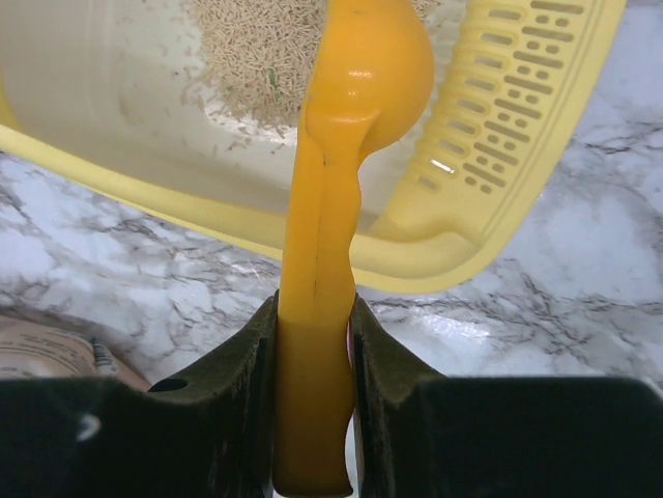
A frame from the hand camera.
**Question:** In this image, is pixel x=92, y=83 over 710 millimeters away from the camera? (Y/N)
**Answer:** N

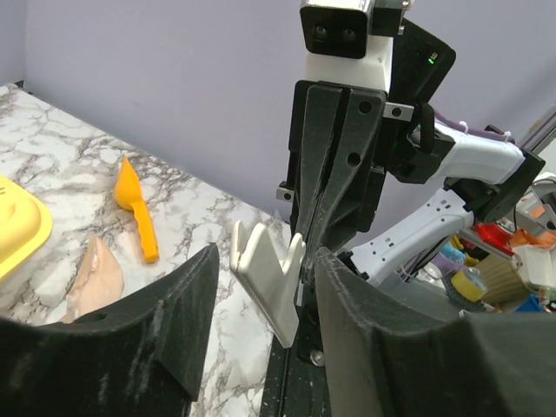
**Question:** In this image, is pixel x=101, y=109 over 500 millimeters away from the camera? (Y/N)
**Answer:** Y

